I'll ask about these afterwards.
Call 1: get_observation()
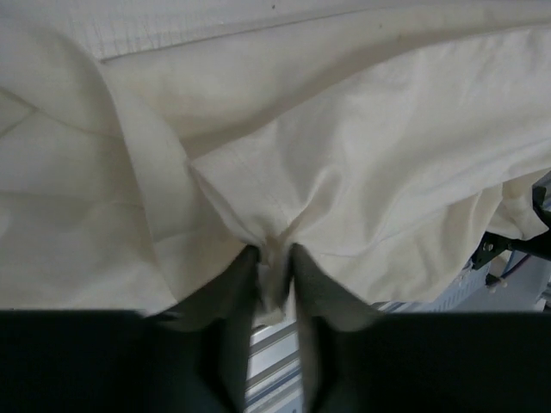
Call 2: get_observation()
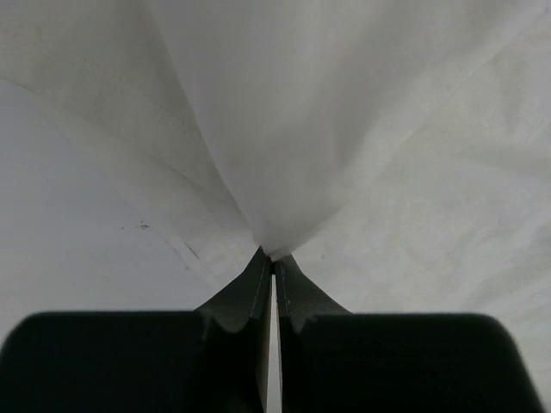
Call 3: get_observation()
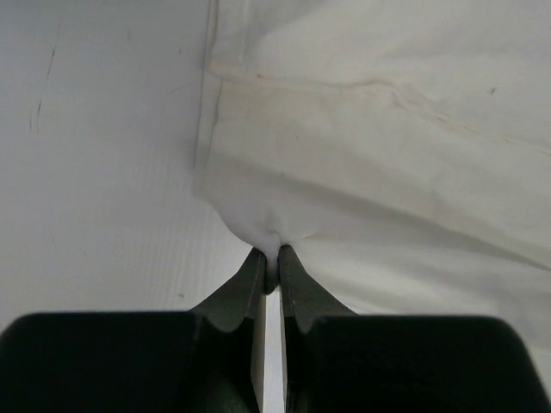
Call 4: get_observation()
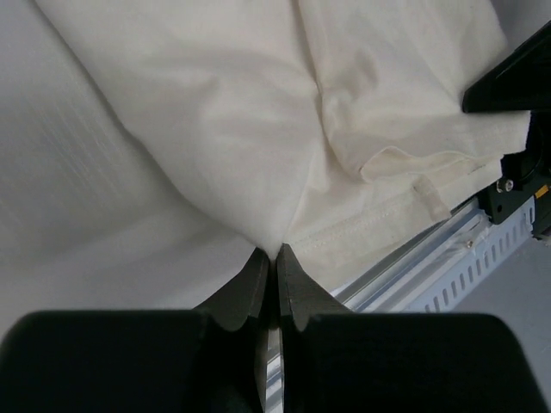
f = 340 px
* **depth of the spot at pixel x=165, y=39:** 132 mm
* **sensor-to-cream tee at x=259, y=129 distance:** 148 mm
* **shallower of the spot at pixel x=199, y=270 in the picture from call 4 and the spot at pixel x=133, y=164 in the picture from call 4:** the spot at pixel x=133, y=164 in the picture from call 4
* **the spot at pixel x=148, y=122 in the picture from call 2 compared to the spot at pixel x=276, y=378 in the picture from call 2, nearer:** the spot at pixel x=276, y=378 in the picture from call 2
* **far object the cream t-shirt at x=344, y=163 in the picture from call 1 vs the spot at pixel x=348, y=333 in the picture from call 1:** the cream t-shirt at x=344, y=163 in the picture from call 1
